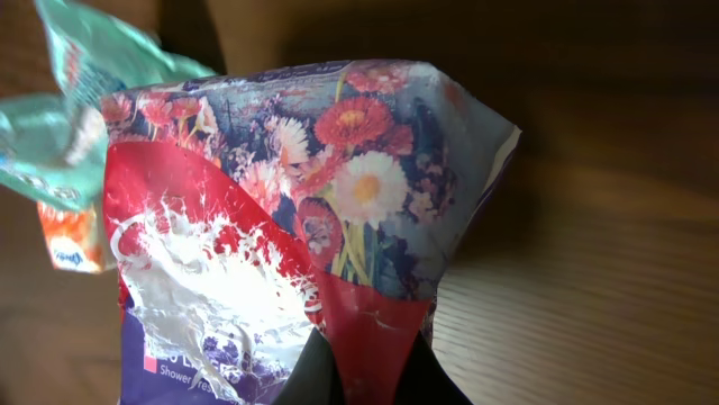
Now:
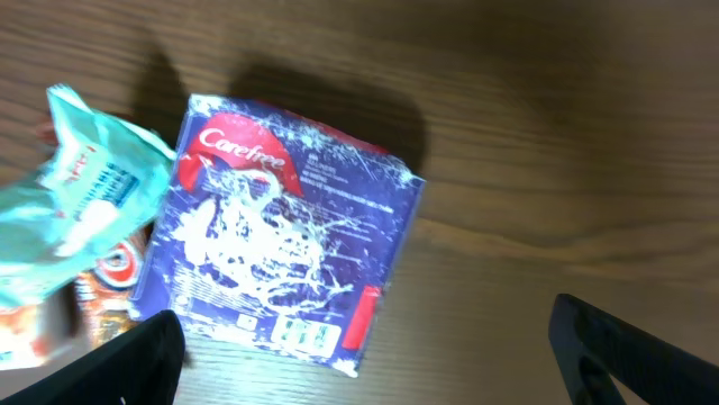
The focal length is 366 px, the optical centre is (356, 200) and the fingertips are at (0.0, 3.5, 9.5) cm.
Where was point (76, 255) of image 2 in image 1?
[81, 166]
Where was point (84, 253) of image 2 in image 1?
[88, 164]
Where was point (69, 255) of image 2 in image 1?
[75, 164]
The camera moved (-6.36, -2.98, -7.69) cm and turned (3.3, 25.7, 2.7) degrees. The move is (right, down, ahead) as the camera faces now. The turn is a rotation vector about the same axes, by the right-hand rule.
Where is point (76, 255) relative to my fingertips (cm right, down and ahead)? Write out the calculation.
Match in image 1: (81, 166)
Lens distortion: small
Corrected for the turn = (81, 166) rotated by (-3.3, -25.7, -2.7) degrees = (-350, 199)
Disparity in x = -350 - 76 = -426 px
Pixels from centre = -350 - 356 = -706 px
Depth = (focal length × move right - pixels from centre × move ahead) / disparity = (366 × (-6.36) - (-706) × (-7.69)) / (-426) = (-2327.76 - 5429.14) / (-426) = -7756.9 / (-426) = 18.2 cm
Right of the camera ≈ -14.1 cm
Down from the camera ≈ 2.8 cm
Offset = (right, down, depth) - fingertips = (-14.1, 2.8, 18.2) - (0.0, 3.5, 9.5) = (-14.1, -0.7, 8.7) cm
Would closing now pinch that exact spot? no
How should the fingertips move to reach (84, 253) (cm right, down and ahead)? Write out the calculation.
Match in image 1: (88, 164)
Lens distortion: small
Corrected for the turn = (88, 164) rotated by (-3.3, -25.7, -2.7) degrees = (-329, 195)
Disparity in x = -329 - 84 = -413 px
Pixels from centre = -329 - 356 = -685 px
Depth = (focal length × move right - pixels from centre × move ahead) / disparity = (366 × (-6.36) - (-685) × (-7.69)) / (-413) = (-2327.76 - 5267.65) / (-413) = -7595.41 / (-413) = 18.4 cm
Right of the camera = (x - centre x) × depth / focal length = (84 - 356) × 18.4 / 366 = -13.7 cm
Down from the camera = (y - centre y) × depth / focal length = (253 - 200) × 18.4 / 366 = 2.7 cm
Offset = (right, down, depth) - fingertips = (-13.7, 2.7, 18.4) - (0.0, 3.5, 9.5) = (-13.7, -0.8, 8.9) cm
Would closing now pinch that exact spot? no
